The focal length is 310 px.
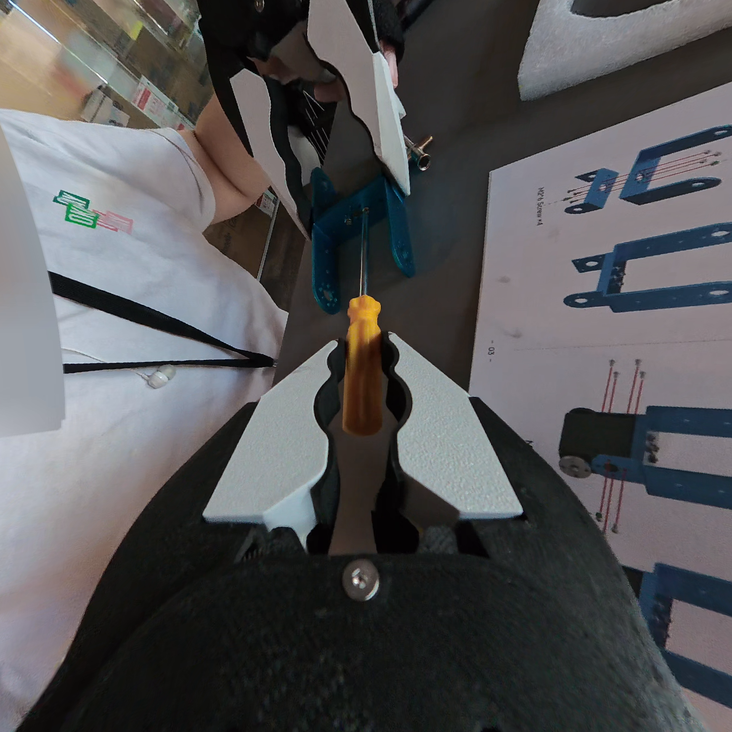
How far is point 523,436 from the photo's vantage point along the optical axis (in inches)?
4.44

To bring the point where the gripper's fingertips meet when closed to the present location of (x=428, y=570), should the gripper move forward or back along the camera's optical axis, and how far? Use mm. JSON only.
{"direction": "back", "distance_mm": 102}

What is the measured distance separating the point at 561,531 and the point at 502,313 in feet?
0.31

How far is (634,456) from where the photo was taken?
0.303 feet

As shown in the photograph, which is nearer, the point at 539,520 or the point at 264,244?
the point at 539,520

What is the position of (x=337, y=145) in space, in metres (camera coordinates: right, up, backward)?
(-0.025, 0.194, -0.269)

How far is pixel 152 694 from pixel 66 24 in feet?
10.37

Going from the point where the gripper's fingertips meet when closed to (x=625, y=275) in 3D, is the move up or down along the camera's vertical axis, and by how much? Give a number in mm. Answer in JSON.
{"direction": "up", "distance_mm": 20}

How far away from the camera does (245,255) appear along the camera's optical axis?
2421 mm

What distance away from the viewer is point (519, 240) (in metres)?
0.14

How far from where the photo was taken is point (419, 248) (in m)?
0.18

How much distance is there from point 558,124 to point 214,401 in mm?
276

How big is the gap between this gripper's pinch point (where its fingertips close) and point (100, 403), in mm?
180

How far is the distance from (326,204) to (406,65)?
13.8 centimetres

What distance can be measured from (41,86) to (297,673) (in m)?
2.88

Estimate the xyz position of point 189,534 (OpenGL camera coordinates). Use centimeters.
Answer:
(-3.5, -3.3, -6.0)

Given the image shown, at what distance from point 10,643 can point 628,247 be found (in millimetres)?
359

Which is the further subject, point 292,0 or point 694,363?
point 292,0

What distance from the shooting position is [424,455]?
77 millimetres

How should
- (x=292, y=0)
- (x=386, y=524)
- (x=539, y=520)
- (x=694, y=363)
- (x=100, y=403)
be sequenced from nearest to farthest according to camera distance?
(x=539, y=520) < (x=694, y=363) < (x=386, y=524) < (x=292, y=0) < (x=100, y=403)

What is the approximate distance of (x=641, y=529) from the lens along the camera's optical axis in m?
0.09

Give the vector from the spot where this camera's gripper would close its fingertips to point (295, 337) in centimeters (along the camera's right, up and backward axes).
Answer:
(-4.8, 0.7, -6.3)

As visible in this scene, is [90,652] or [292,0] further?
[292,0]

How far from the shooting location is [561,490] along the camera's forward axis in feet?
0.22

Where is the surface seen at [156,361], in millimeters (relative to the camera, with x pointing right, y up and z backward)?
(-150, 3, -220)

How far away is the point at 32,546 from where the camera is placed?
0.561 feet

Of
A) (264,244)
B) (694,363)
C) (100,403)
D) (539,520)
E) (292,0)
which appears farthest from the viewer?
(264,244)
